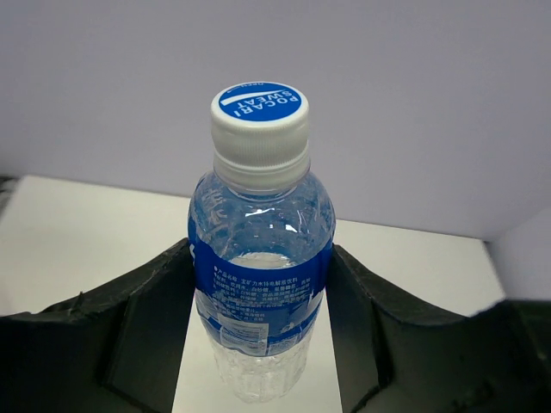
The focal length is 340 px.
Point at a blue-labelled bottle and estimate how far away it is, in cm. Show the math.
Location: (261, 227)
Edge pixels: (190, 242), (331, 242)
Apparent span = 331 - 190 = 141 px
True span ~ 5.2 cm
Depth = focal length * true span / apparent span = 340 * 5.2 / 141 = 12.5 cm
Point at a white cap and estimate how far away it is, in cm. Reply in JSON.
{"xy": [259, 116], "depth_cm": 9.7}
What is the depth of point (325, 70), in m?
0.488
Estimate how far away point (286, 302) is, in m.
0.123
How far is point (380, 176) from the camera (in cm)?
68.8
